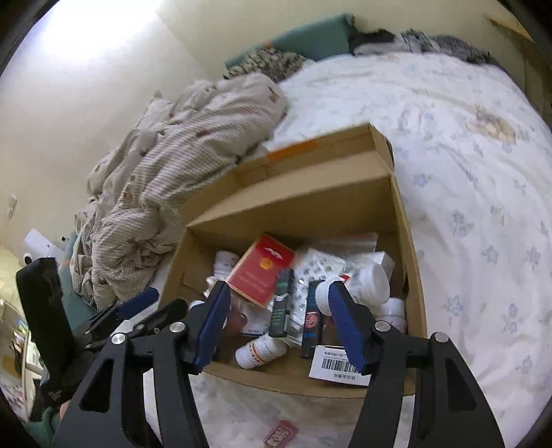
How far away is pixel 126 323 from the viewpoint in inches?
15.75

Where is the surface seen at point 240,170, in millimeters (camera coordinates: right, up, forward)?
(-77, 121, 423)

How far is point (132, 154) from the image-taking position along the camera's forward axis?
47.3 centimetres

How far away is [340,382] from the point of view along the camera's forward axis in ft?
0.39

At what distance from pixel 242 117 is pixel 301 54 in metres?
0.72

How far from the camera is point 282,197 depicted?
0.746 ft

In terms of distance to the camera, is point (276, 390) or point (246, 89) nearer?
point (276, 390)

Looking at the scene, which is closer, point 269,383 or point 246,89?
point 269,383

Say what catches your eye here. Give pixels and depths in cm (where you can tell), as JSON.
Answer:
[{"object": "barcoded white carton", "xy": [339, 365], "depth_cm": 12.7}, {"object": "open cardboard box", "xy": [293, 210], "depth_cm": 23.6}, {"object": "red carton", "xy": [262, 272], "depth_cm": 24.2}, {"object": "small pink packet", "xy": [281, 433]}, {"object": "floral sheet", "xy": [465, 207]}]

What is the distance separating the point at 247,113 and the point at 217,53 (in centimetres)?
122.7

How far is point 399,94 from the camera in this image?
0.37 meters

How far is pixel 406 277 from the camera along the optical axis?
0.536 feet

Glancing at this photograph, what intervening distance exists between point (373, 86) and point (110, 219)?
0.74 meters

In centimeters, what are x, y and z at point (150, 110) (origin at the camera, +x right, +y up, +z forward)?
(-89.5, 83.9, 112.0)

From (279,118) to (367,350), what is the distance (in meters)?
0.58

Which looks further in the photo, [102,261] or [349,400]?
[102,261]

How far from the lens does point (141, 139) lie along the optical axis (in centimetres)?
49.3

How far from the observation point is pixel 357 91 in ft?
1.50
